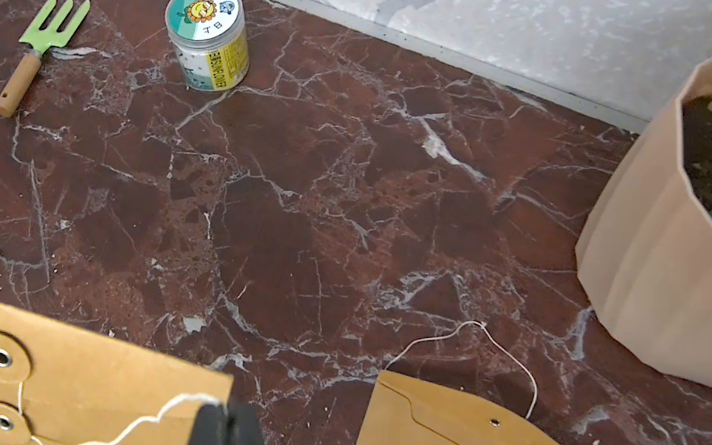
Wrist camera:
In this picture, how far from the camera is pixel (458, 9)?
22.8 in

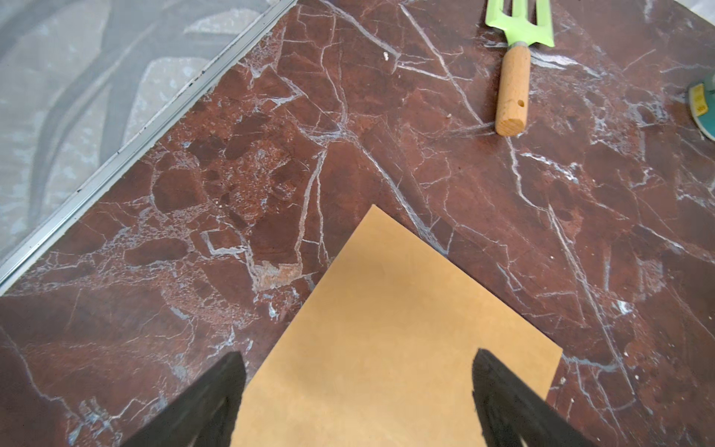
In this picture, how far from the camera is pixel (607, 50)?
10.4 in

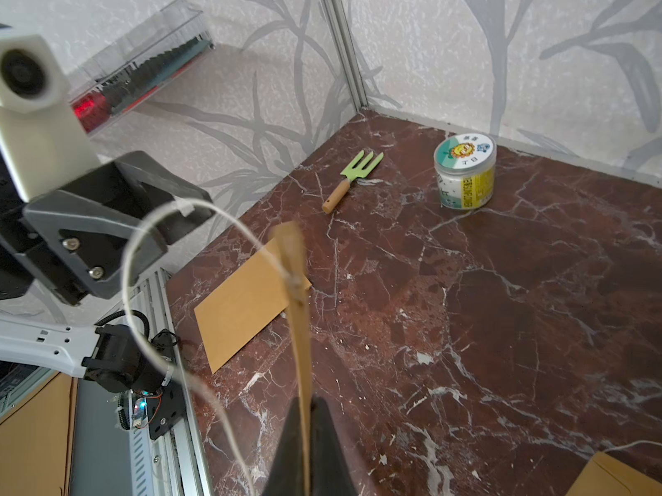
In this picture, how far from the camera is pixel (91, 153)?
7.2 in

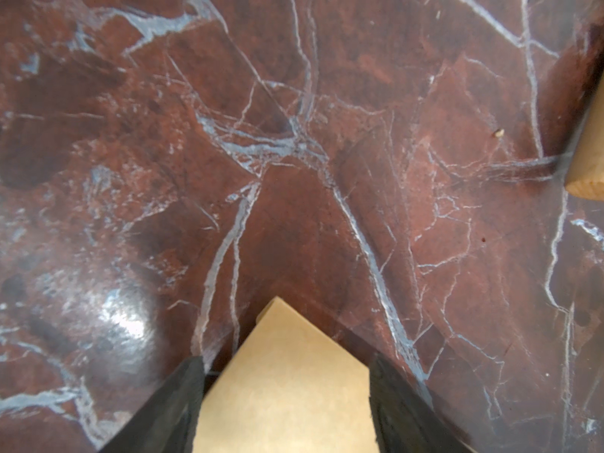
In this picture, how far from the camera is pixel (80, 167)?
3.0 in

